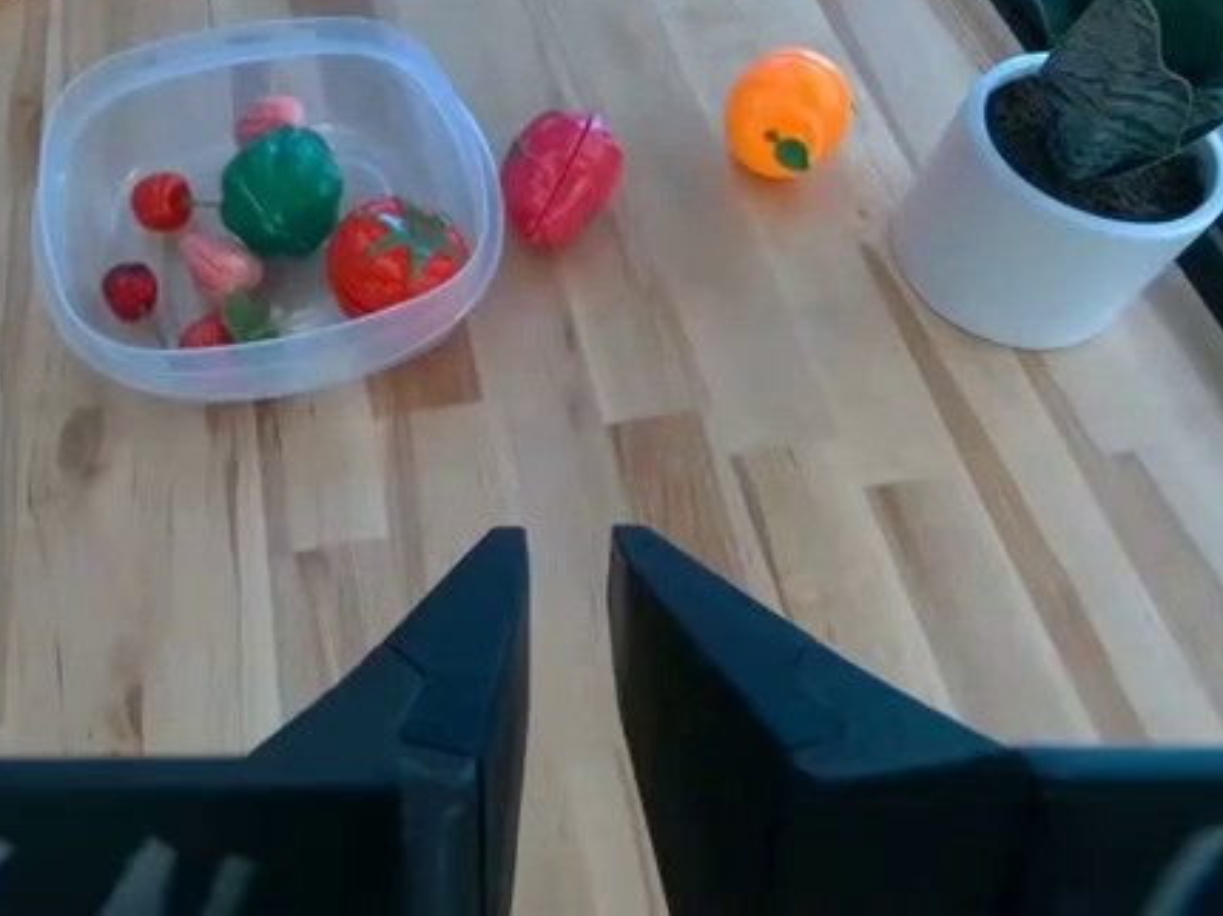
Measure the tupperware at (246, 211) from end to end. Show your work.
Actual span ≈ 17.8 cm
Opposite edges: (35, 242), (497, 176)
Span in the image = √((497 − 35)² + (242 − 176)²) = 467 px
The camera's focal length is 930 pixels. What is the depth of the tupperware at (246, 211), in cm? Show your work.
Depth = focal length × actual span ÷ span in the image = 930 × 17.8 ÷ 467 = 35.4 cm
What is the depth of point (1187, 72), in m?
0.279
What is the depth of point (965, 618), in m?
0.334
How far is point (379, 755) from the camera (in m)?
0.058
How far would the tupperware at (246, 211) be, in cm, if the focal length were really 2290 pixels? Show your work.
Depth = focal length × actual span ÷ span in the image = 2290 × 17.8 ÷ 467 = 87.3 cm
